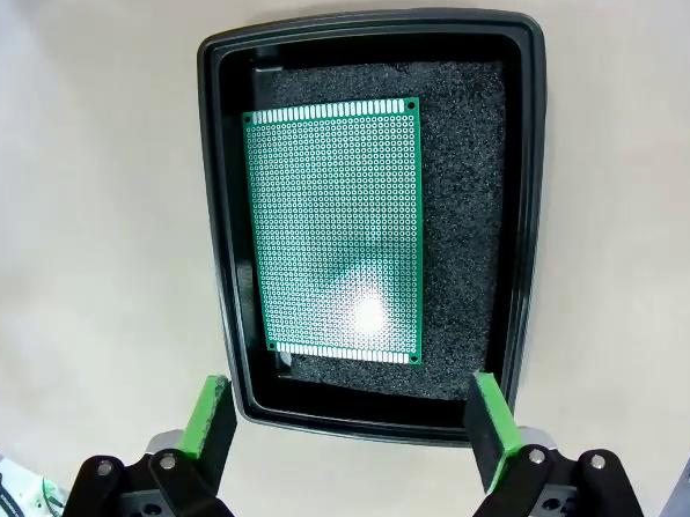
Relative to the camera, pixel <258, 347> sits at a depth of 20.6 centimetres.
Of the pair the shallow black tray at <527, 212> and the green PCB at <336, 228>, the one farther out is the green PCB.
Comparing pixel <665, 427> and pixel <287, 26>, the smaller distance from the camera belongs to pixel <287, 26>.
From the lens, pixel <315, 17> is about 14.6 centimetres away.
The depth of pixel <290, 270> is 19.6 centimetres.
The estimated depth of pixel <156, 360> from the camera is 25.1 centimetres.
